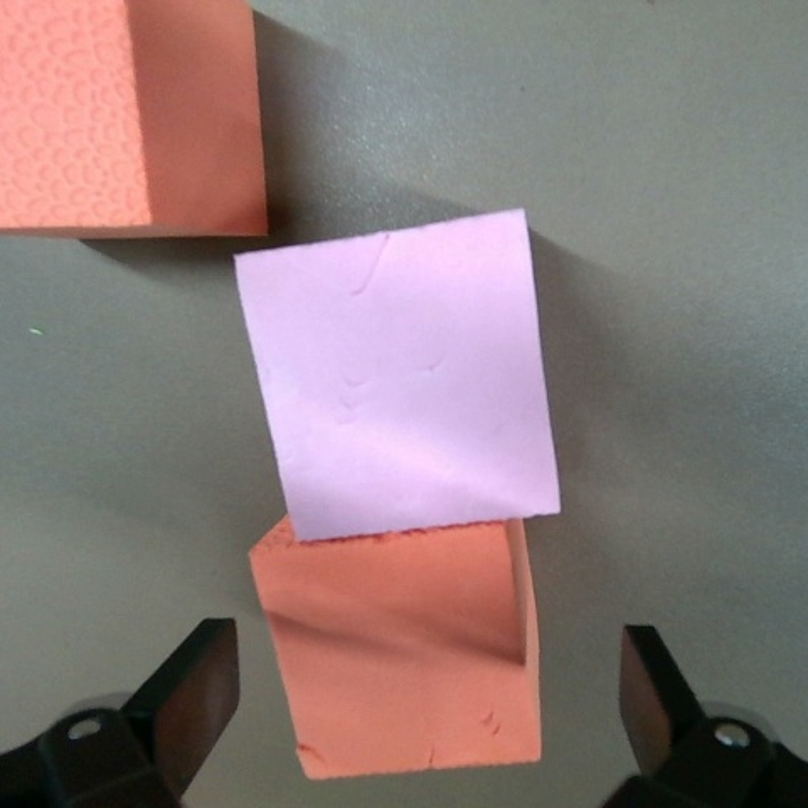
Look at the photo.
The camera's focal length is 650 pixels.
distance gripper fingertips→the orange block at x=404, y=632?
0.8in
